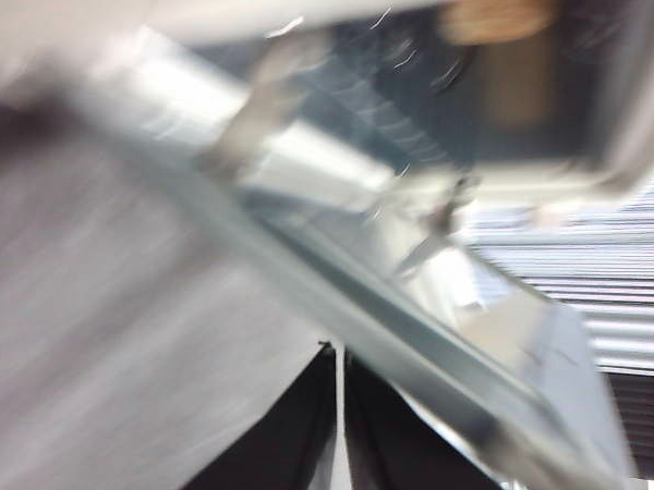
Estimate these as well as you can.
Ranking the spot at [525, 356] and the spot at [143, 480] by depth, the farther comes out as the spot at [143, 480].
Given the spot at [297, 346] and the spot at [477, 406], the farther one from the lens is the spot at [297, 346].
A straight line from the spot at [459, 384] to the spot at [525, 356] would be 6 centimeters long.
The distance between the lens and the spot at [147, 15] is 13 centimeters.
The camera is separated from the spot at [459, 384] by 10 centimeters.
